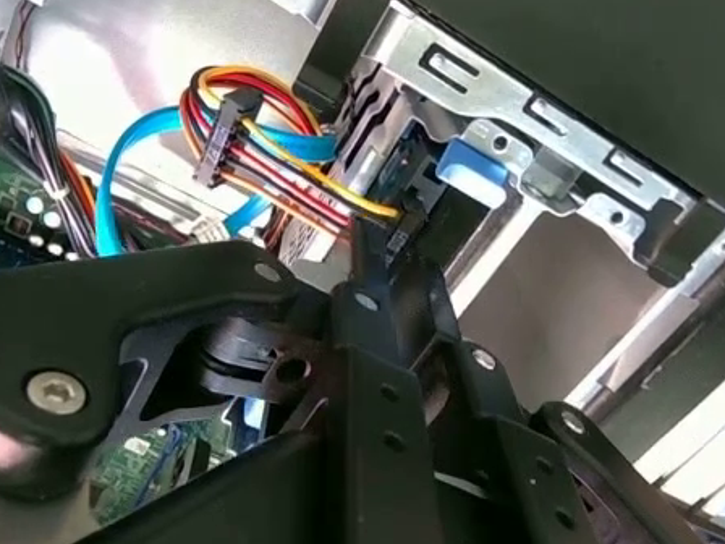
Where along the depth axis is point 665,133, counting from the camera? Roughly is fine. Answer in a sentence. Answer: I'd estimate 14 cm.
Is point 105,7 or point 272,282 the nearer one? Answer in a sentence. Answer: It's point 272,282.
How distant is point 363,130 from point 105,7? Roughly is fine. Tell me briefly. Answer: Close to 16 cm.
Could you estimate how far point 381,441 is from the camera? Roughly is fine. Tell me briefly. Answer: About 8 cm.
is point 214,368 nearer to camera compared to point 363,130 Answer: yep
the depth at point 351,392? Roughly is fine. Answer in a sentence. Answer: I'd say 9 cm.
